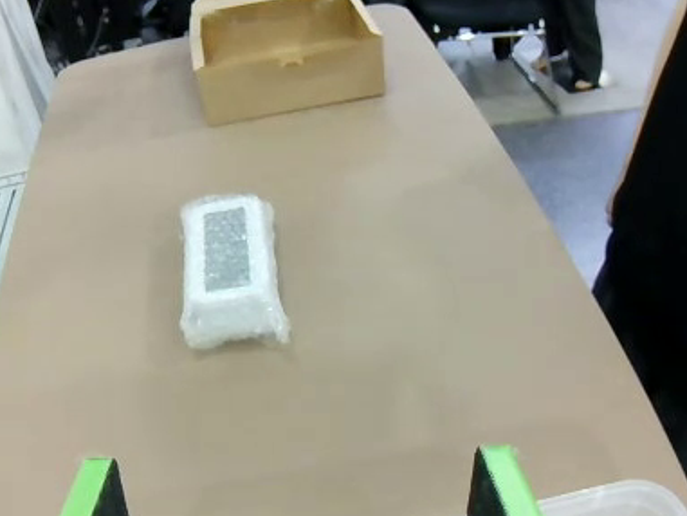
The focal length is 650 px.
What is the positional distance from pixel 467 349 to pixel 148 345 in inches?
11.37

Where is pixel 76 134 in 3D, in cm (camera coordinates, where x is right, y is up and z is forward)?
(-37.1, 17.6, 85.9)

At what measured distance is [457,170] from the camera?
74.1 cm

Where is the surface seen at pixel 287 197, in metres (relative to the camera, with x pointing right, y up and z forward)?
(-0.061, 0.067, 0.724)

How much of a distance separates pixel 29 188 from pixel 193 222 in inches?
12.09

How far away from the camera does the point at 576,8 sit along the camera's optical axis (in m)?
2.30

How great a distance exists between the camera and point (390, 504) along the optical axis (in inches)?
18.27

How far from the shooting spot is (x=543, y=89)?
253.6 centimetres

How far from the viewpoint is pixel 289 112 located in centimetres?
84.8

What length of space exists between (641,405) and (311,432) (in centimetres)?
27.8

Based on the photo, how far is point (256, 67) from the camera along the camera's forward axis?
794 mm

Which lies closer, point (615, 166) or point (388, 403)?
point (388, 403)

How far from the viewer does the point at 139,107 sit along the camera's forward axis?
89.2 cm

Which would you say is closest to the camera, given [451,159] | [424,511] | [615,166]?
[424,511]

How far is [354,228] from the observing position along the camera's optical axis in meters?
0.68

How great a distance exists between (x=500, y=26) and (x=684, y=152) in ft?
6.37

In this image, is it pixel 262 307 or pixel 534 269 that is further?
pixel 534 269

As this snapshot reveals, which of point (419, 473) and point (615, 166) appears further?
point (615, 166)

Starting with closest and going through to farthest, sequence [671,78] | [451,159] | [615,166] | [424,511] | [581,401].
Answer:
[424,511]
[581,401]
[671,78]
[451,159]
[615,166]

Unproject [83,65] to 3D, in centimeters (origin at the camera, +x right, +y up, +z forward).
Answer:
(-43.0, 32.7, 101.3)

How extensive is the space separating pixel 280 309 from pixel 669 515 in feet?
1.14

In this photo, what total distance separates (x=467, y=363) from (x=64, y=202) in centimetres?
51.3

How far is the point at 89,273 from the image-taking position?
0.66 metres
